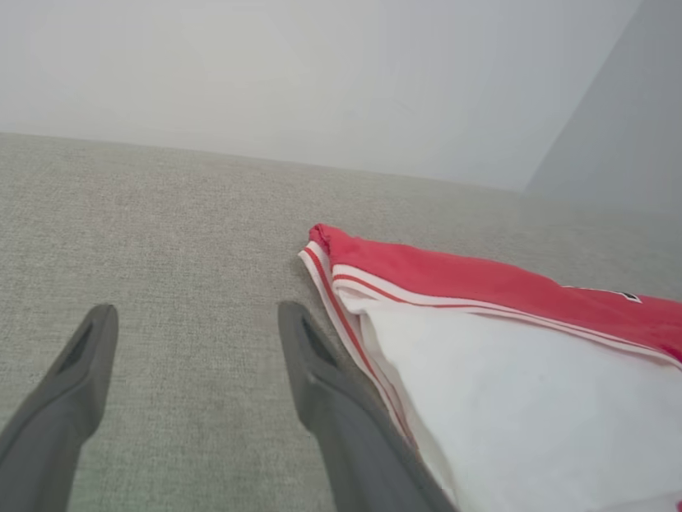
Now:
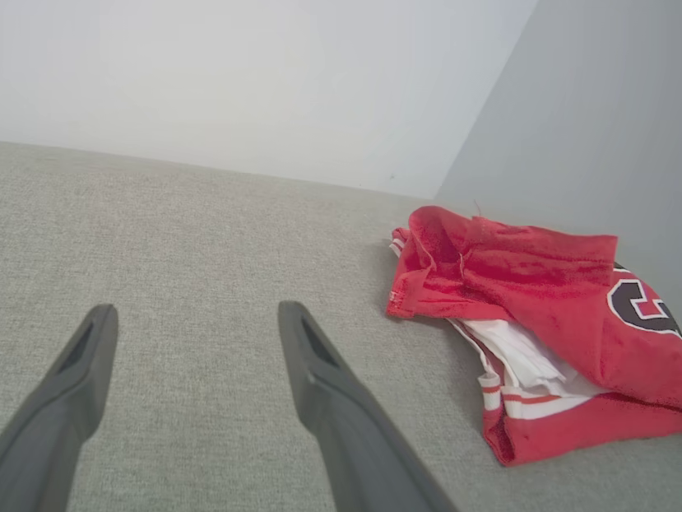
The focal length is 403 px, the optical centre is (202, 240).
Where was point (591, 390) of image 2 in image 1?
out of view
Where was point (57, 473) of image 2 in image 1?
on the gripper
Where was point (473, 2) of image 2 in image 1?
out of view
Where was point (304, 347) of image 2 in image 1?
on the gripper
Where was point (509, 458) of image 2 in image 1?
out of view
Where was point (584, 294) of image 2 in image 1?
out of view
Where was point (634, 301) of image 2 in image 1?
out of view
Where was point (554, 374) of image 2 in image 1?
out of view
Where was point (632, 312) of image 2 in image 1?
out of view
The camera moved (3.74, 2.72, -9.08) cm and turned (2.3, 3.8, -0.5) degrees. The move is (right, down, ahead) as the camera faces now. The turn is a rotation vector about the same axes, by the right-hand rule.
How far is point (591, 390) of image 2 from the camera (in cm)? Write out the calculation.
Same point in image 1: out of view, so can't triangulate
Estimated depth ~ 24.2 cm
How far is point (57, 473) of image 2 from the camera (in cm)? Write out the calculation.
Same point in image 1: it moves with the camera, so can't triangulate
Estimated depth ~ 6.6 cm
